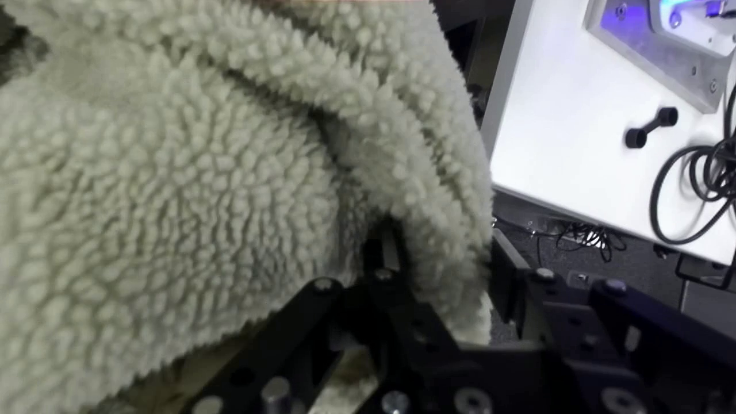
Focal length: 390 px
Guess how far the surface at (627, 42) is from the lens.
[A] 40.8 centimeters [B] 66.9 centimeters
[A] 40.8 centimeters
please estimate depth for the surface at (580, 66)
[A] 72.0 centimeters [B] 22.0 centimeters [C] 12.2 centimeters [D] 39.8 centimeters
[D] 39.8 centimeters
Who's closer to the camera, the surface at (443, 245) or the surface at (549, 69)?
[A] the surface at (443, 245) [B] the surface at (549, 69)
[A] the surface at (443, 245)
